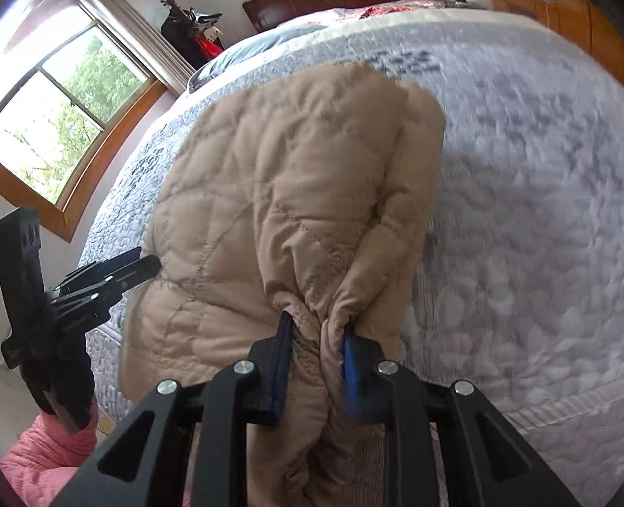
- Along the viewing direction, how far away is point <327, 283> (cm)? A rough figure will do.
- 10 cm
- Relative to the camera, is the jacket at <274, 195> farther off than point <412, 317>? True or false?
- False
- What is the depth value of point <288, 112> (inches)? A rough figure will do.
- 5 in
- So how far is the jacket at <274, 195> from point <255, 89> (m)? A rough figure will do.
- 0.11 m
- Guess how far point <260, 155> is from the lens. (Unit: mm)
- 127 mm
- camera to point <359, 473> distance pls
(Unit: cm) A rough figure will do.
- 11 cm
